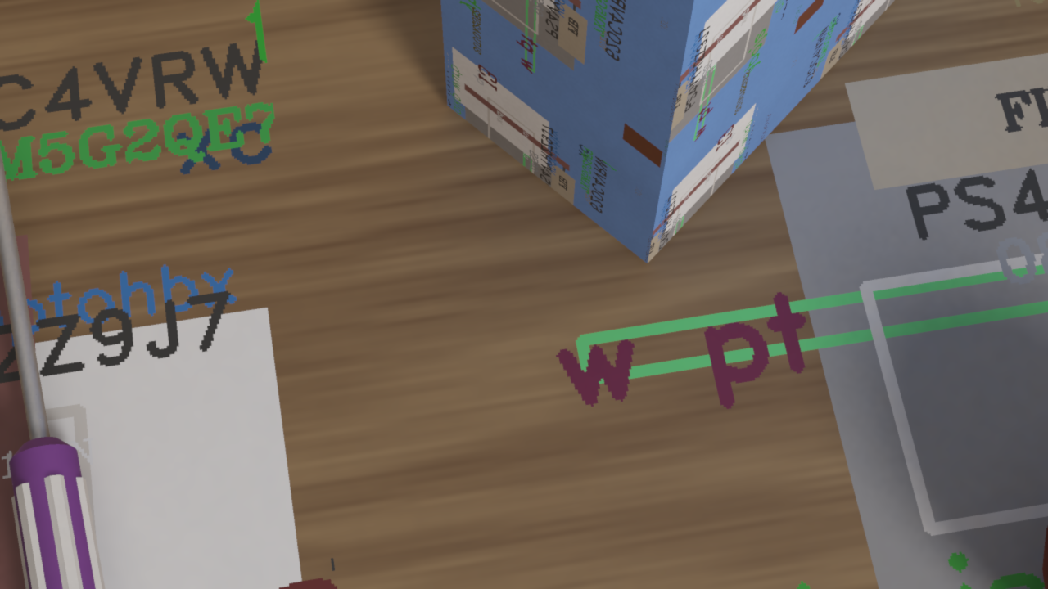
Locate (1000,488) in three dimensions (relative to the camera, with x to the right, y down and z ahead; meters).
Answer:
(0.101, 0.041, 0.378)

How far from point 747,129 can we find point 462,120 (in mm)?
67

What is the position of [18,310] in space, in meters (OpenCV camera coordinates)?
(-0.108, 0.003, 0.382)

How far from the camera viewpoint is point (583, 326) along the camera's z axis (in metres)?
0.392

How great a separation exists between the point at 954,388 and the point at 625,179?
0.283 ft

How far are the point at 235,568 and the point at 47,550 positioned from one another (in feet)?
0.126

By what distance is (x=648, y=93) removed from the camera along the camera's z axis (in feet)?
1.099

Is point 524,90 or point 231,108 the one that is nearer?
point 524,90

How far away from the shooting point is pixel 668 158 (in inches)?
13.86

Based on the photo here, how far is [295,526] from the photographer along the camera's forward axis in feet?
1.226

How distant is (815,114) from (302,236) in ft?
0.397

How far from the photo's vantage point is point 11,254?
0.387 metres

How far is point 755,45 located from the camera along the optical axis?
0.349 metres

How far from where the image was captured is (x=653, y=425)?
0.383 metres

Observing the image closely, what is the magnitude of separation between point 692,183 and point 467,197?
5.4 cm

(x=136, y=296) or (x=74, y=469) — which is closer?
(x=74, y=469)

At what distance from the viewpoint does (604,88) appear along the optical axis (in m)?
0.347

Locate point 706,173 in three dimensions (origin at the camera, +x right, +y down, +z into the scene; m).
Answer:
(0.040, -0.026, 0.387)

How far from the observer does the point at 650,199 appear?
37.0 cm

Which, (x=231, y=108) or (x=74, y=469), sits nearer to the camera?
(x=74, y=469)
